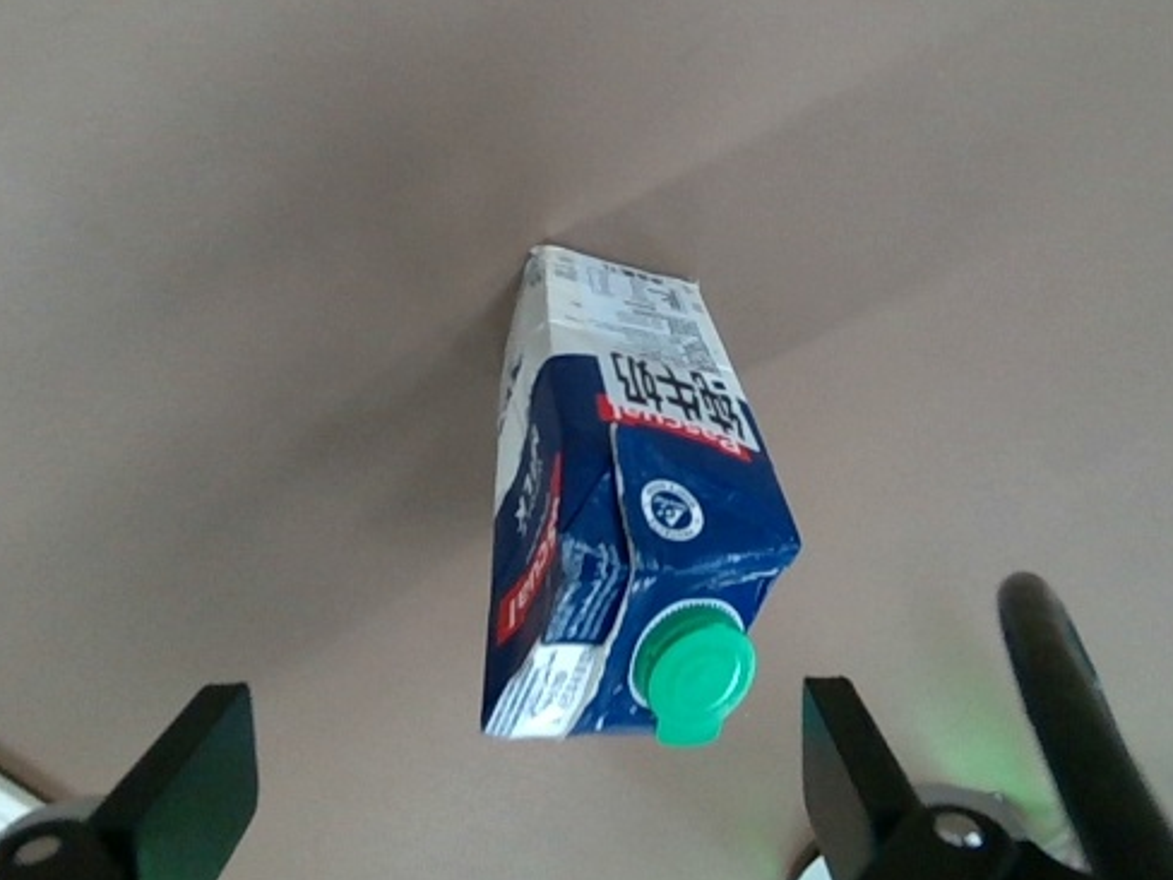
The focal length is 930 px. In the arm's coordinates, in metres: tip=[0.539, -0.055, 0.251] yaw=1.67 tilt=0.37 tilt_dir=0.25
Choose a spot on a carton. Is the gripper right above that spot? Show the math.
Carton: pixel (628, 494)
Going straight down, the gripper lands at: (517, 213)
Gap right in the image: about 0.027 m
Gap up in the image: about -0.017 m
Image right, in the arm's axes = (cos(yaw), sin(yaw)) = (cos(1.67), sin(1.67)) = (-0.099, 0.995)
Image up, in the arm's axes = (-sin(yaw), cos(yaw)) = (-0.995, -0.099)
Move = gap right * image right + gap up * image up = 0.027 * (-0.099, 0.995) + (-0.017) * (-0.995, -0.099) = (0.014, 0.029) m
Goal = tip + move = (0.539, -0.055) + (0.014, 0.029) = (0.553, -0.026) m
Length of the move = sqrt(0.014^2 + 0.029^2) = 0.032 m
Lined up (within 0.02 m)? 0.032 >= 0.02, so no
